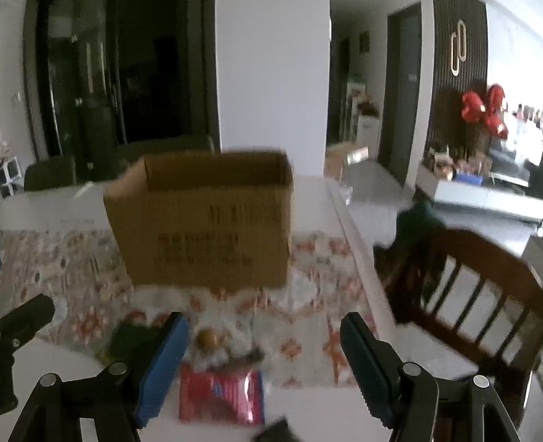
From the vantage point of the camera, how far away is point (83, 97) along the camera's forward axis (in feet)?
4.47

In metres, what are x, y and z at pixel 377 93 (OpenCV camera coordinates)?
(1.477, -1.793, 3.164)

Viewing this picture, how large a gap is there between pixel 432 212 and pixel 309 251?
0.780 feet

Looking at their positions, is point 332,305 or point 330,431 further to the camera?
point 332,305

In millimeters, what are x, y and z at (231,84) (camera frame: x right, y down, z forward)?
(-208, -742, 1281)

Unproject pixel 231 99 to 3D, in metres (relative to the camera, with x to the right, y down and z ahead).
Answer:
(-0.211, -0.669, 1.323)

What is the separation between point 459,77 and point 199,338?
2759mm

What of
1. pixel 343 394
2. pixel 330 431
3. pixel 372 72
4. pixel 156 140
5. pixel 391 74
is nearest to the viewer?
pixel 330 431

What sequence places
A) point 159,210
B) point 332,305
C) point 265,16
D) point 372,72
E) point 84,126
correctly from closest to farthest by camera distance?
point 159,210 → point 332,305 → point 265,16 → point 84,126 → point 372,72

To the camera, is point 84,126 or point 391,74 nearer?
point 84,126

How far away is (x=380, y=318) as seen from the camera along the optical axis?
1.002ft

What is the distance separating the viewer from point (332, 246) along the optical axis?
1.459 ft

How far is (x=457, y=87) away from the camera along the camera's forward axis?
176.6 centimetres

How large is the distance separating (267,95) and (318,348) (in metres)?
1.33

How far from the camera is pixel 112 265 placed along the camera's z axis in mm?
392

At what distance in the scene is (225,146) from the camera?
1461mm

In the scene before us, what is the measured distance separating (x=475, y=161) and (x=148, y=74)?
2.77 m

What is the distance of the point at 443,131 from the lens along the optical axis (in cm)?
201.5

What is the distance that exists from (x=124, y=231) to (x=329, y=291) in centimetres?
28.7

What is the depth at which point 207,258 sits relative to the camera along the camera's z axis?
324 millimetres

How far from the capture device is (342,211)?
553 millimetres

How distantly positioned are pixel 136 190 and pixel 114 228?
0.303 feet

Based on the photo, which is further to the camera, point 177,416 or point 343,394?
point 343,394
